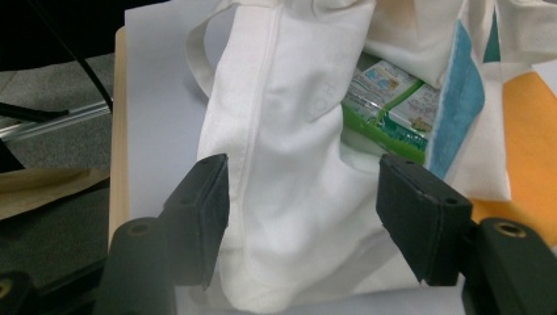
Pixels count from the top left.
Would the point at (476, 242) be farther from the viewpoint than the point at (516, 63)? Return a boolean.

False

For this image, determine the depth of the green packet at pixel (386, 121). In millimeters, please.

220

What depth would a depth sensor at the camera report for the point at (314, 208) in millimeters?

174

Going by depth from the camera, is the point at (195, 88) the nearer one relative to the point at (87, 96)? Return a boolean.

True

